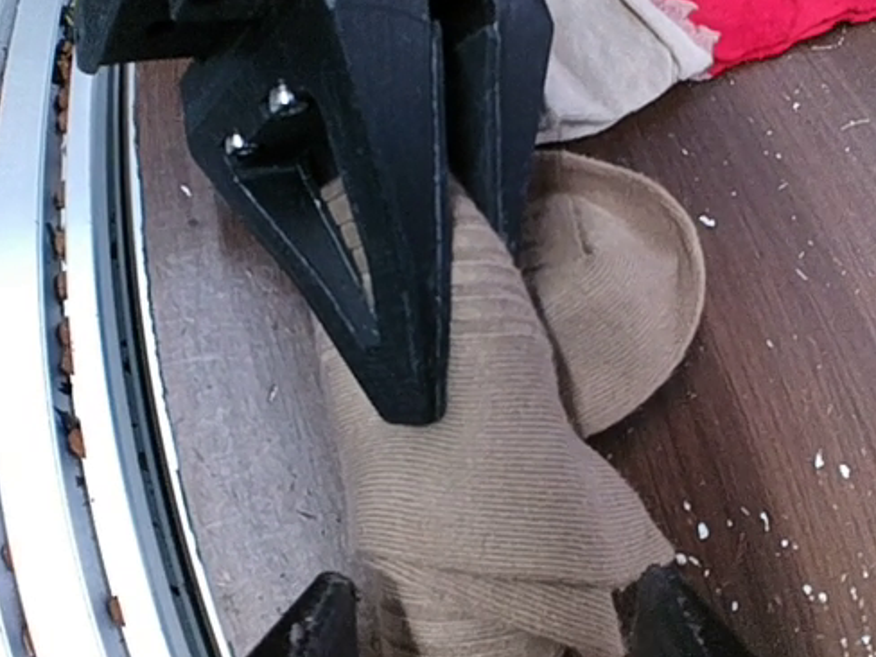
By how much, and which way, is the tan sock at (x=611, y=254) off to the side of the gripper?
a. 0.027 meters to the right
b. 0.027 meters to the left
a.
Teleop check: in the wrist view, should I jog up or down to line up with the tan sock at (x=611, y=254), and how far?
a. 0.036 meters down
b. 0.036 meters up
b.
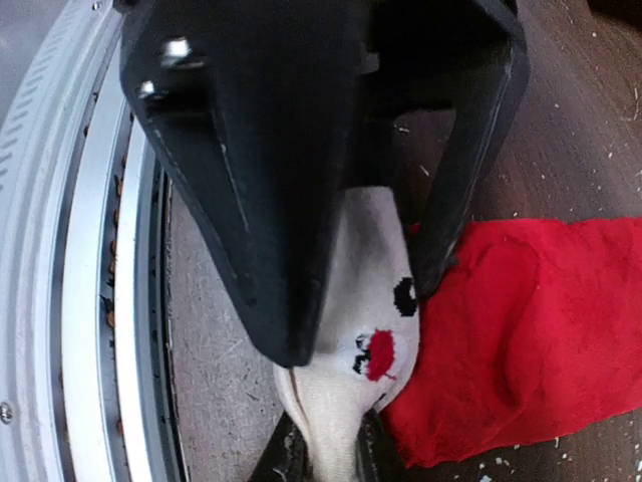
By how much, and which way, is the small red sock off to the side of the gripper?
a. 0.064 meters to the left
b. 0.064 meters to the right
b.
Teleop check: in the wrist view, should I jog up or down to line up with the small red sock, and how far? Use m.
0.015 meters up
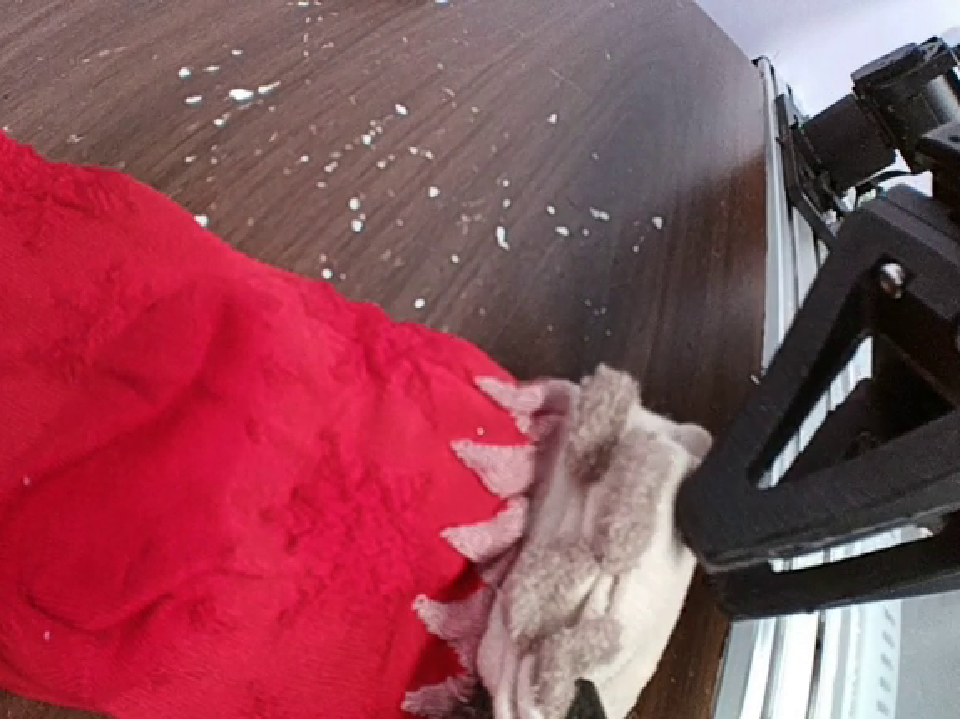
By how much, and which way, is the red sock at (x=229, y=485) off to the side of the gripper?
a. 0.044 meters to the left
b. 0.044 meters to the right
a.
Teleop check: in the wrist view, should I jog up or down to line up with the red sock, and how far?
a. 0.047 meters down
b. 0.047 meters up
b.
